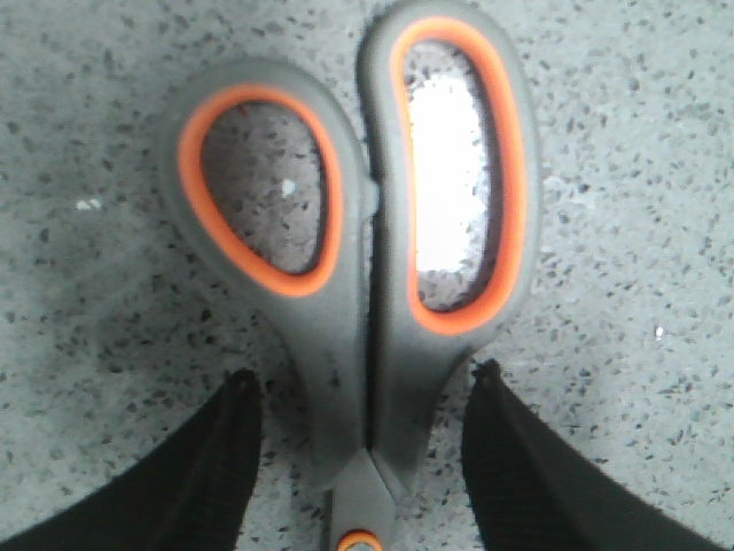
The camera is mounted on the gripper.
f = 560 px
### How much distance separates the camera from the point at <633, 379>?
A) 11.8 inches
B) 5.4 inches
B

### quick q: the point at <16, 59> farther from cam than the point at <426, 514>?
A) Yes
B) No
B

### farther from camera: the point at <178, 525> or the point at <111, 206>?
A) the point at <178, 525>
B) the point at <111, 206>
B

### camera to the point at <708, 30> distance pls
A) 3.2 inches
B) 5.0 inches
B

### Now find how far the point at <178, 525> is from the point at <633, 379>.
A) 2.8 inches
B) 6.9 inches
C) 4.4 inches
C

### Depth to the point at <76, 394>, please.
A) 2.3 inches
B) 5.0 inches
C) 11.0 inches
D) 24.1 inches
B

